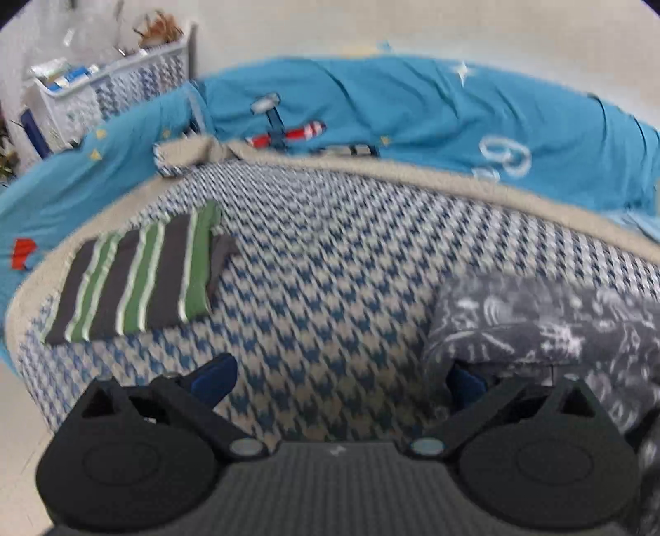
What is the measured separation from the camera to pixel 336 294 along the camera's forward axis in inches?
11.32

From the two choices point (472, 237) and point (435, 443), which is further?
point (472, 237)

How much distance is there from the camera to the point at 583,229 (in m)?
0.30

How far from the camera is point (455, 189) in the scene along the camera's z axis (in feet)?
1.24

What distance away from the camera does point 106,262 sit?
0.32 meters

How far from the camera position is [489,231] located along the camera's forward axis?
0.32m

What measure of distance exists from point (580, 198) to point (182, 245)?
513 millimetres

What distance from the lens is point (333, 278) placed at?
300mm

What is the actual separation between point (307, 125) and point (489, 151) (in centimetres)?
29.4

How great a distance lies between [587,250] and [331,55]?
1.714ft

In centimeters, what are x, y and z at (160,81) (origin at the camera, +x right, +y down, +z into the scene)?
(-40.3, -46.4, 50.0)

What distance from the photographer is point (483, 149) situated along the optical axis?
0.36 meters

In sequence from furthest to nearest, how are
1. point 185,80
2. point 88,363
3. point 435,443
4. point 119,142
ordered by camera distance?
point 185,80, point 119,142, point 88,363, point 435,443

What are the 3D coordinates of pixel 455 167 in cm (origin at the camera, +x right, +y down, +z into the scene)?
(16.3, -16.0, 37.9)

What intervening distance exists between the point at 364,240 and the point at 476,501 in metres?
0.30

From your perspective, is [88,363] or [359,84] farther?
[359,84]

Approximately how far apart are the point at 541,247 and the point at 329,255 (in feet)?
0.81

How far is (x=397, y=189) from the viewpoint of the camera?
0.40m

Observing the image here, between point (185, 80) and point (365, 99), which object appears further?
point (185, 80)

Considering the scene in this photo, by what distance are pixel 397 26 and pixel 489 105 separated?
21.7cm

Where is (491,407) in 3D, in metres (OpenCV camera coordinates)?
(0.044, 0.035, 0.074)

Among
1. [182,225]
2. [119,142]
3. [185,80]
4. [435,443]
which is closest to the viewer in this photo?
[435,443]

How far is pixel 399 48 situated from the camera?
0.39 m
